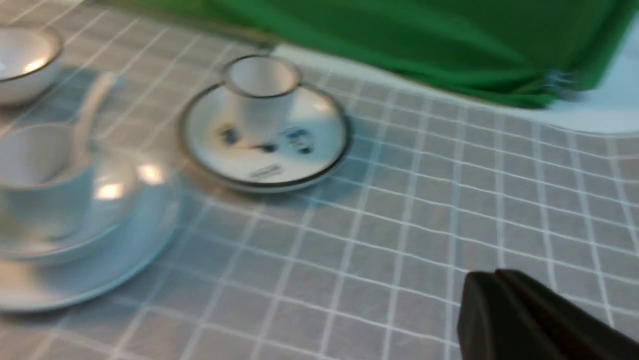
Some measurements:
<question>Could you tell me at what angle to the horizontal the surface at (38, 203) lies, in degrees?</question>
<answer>87</answer>
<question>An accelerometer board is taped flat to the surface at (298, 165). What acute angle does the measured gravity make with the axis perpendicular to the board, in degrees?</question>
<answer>4</answer>
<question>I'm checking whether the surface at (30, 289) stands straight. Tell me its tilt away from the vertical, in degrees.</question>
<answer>78</answer>
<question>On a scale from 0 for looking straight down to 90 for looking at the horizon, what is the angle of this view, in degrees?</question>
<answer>44</answer>
